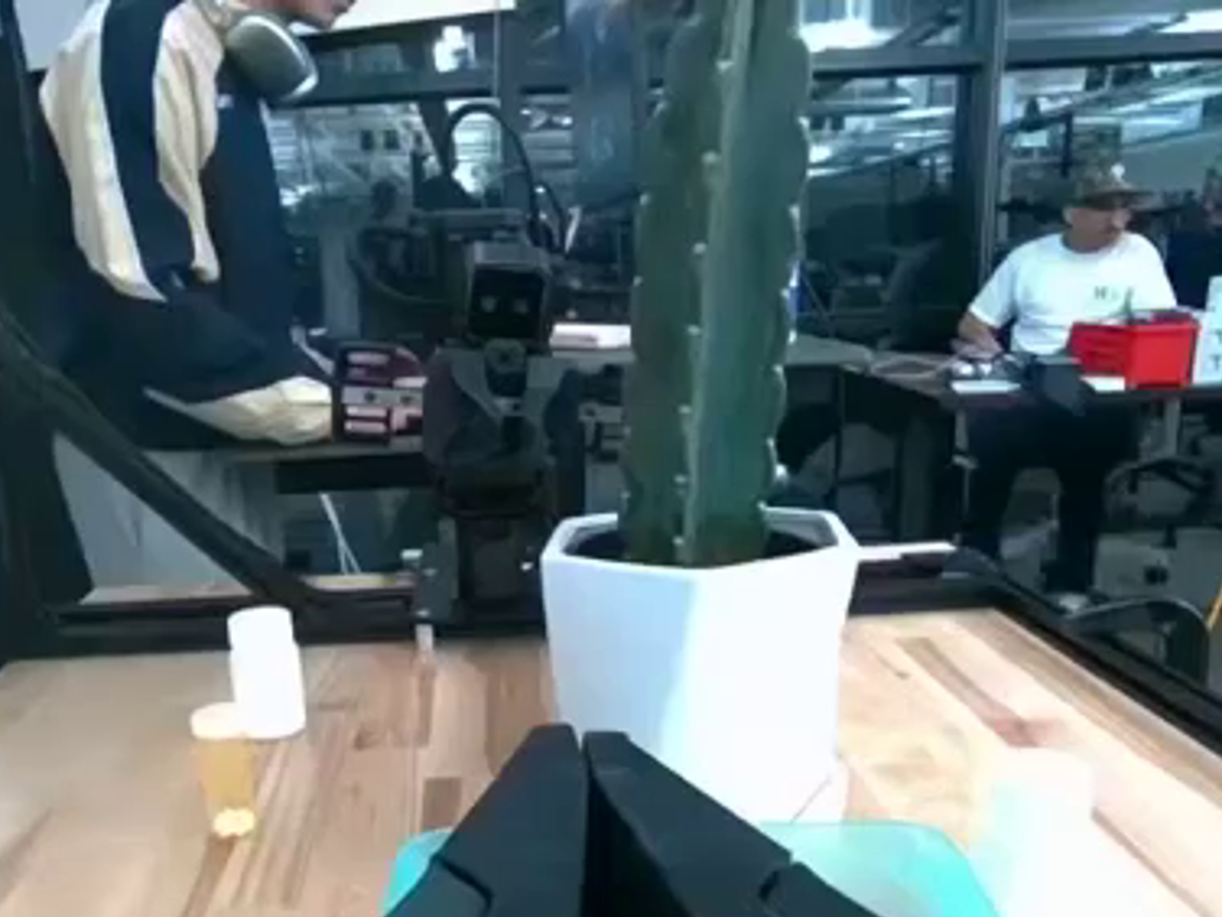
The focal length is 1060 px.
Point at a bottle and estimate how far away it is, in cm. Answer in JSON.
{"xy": [255, 664], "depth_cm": 60.1}
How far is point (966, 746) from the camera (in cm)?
55.4
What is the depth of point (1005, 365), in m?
2.38
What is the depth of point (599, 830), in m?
0.09
